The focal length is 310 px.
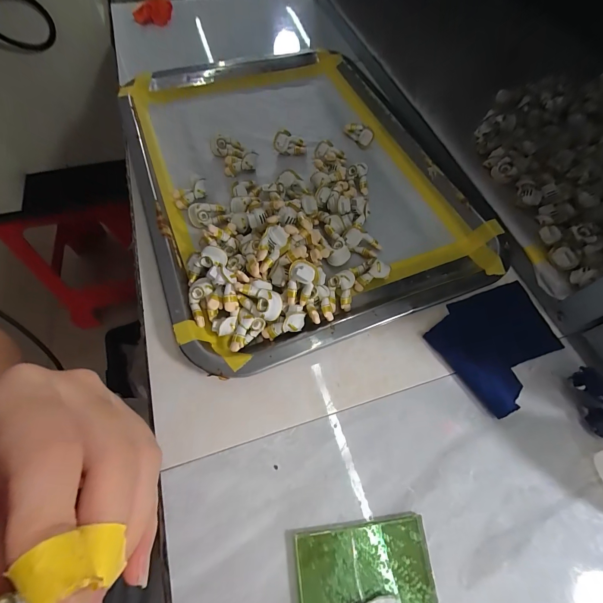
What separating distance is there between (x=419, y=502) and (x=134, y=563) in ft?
0.476

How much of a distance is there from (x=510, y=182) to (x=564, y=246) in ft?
0.248

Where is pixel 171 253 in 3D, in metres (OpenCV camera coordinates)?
(-0.096, -0.036, 0.229)

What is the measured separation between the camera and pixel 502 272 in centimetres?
23.2

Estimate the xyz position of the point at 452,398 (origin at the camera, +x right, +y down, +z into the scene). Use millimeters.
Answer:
(100, 64, 205)

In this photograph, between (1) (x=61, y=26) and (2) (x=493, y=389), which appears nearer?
(2) (x=493, y=389)

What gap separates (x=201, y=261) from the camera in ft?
0.705

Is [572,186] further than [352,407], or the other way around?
[572,186]

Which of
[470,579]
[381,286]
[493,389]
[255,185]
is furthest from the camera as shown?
[255,185]

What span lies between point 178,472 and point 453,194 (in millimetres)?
295

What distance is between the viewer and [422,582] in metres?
0.157

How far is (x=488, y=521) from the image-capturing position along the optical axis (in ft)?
0.571

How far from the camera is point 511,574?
0.535ft

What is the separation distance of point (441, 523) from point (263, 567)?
99mm

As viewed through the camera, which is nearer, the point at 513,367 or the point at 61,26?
the point at 513,367

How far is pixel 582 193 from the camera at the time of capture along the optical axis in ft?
0.826

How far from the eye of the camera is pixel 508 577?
0.162 metres

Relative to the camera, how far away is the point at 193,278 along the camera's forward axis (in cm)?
21.5

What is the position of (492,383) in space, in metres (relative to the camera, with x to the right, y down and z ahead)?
(0.128, 0.055, 0.207)

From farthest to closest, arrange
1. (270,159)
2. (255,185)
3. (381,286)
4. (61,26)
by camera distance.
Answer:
(61,26) → (270,159) → (255,185) → (381,286)

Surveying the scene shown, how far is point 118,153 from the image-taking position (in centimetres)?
47.9

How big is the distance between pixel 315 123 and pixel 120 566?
0.377 metres

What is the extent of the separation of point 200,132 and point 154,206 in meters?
0.105
